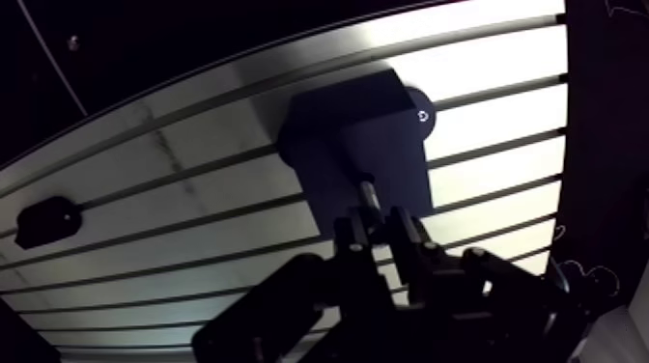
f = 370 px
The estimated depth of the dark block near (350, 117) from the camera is 20.1 centimetres.
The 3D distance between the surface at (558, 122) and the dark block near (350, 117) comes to 19.9 centimetres.
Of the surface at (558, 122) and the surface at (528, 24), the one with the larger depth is the surface at (558, 122).
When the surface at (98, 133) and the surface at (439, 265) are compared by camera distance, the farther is the surface at (98, 133).
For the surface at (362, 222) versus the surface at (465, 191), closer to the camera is the surface at (362, 222).
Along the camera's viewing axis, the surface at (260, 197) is 30.9 centimetres out.
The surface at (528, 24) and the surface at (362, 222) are 20.5 centimetres apart.
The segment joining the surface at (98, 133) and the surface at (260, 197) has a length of 15.0 centimetres.
